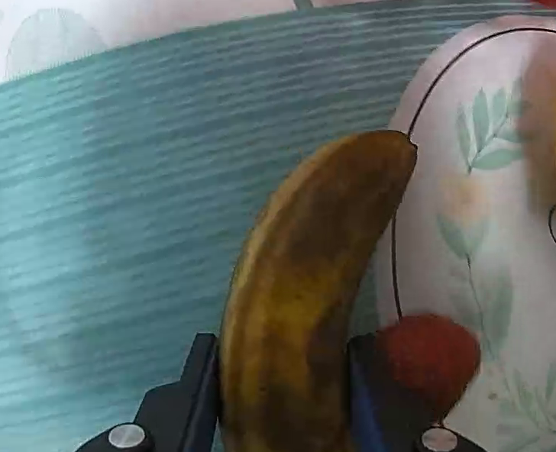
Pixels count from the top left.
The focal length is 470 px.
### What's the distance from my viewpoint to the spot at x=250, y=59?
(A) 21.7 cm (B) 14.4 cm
(B) 14.4 cm

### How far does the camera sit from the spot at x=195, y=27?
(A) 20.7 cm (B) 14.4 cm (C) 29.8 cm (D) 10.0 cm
(B) 14.4 cm

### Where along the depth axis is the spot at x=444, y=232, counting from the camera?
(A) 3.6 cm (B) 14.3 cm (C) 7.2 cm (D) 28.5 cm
(B) 14.3 cm

